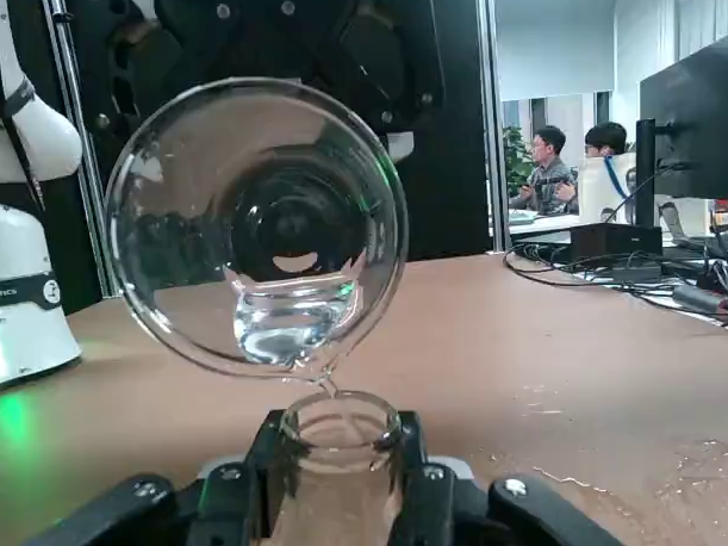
point (271, 29) range from camera: 225 millimetres
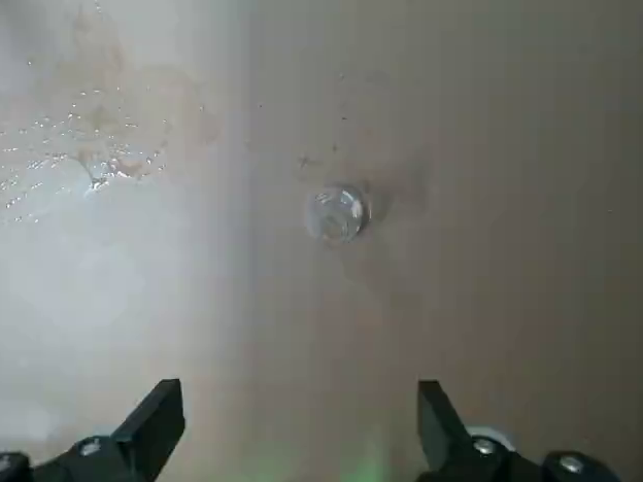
point (359, 178) range from camera: 583 millimetres
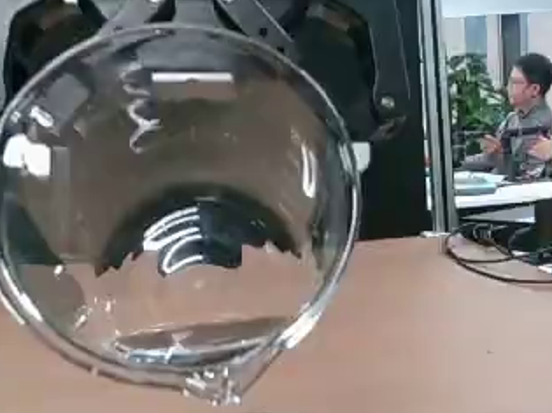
point (551, 224) range from camera: 1054 millimetres
